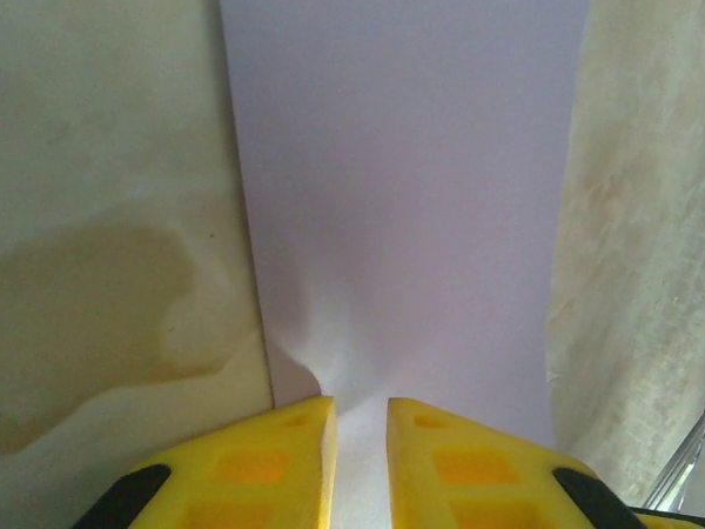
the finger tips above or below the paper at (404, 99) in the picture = below
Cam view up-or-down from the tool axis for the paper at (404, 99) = up
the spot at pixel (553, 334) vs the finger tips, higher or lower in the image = higher
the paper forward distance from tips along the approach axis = 18 millimetres
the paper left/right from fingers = 8 millimetres right
